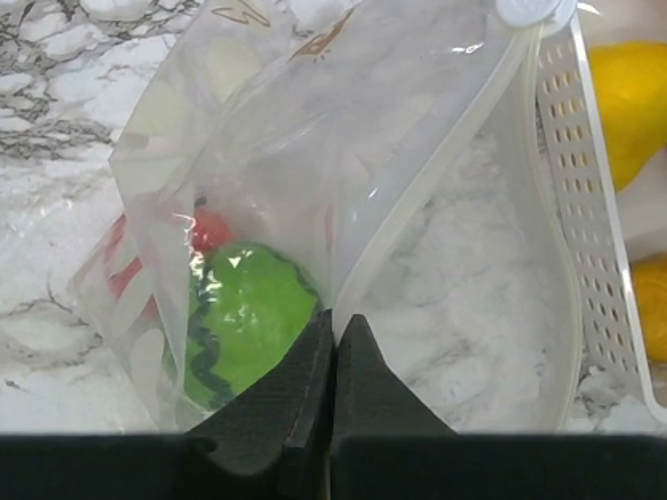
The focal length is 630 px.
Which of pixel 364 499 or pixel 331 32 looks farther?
pixel 331 32

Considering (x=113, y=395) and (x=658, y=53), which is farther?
(x=113, y=395)

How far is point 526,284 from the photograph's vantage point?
39.7cm

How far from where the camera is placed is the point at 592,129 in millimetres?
305

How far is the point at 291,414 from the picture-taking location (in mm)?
87

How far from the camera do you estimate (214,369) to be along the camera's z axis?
269 millimetres

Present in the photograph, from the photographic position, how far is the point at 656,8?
0.379 meters

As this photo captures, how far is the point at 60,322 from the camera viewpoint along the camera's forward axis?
381 mm

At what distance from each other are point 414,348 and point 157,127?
20.4 cm

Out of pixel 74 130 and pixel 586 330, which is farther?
pixel 586 330

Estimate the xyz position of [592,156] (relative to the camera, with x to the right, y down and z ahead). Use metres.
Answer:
(0.133, -0.048, 0.313)

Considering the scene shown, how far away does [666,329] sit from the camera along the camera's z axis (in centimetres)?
34.1

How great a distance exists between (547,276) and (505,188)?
0.208 ft

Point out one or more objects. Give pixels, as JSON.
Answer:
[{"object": "bag", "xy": [379, 95]}]

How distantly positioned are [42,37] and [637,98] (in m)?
0.331

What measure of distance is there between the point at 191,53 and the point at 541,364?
28.9 centimetres

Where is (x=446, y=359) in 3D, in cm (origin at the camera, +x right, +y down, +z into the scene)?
(7.2, 7.0, 39.8)

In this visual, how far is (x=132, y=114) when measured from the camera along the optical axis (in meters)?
0.370
